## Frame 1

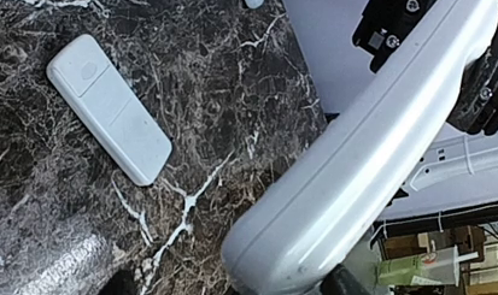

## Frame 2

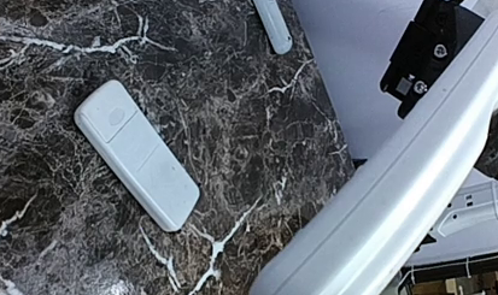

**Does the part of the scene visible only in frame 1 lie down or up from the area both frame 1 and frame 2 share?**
Down

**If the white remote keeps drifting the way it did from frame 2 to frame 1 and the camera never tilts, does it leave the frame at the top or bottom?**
Top

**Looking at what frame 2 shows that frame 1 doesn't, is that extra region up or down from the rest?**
Up

